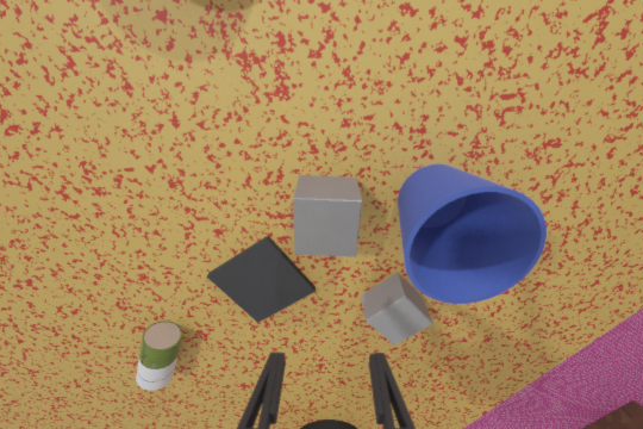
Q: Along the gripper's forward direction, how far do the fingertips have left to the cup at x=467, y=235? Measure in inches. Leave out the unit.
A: 4.5
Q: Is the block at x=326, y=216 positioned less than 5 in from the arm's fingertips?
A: Yes.
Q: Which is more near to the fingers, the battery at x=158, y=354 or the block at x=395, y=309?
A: block
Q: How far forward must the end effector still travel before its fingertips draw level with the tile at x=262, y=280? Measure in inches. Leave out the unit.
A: 5.3
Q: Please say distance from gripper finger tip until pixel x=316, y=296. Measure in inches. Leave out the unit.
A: 6.6
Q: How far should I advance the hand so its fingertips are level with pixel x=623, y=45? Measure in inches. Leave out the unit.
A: 5.3
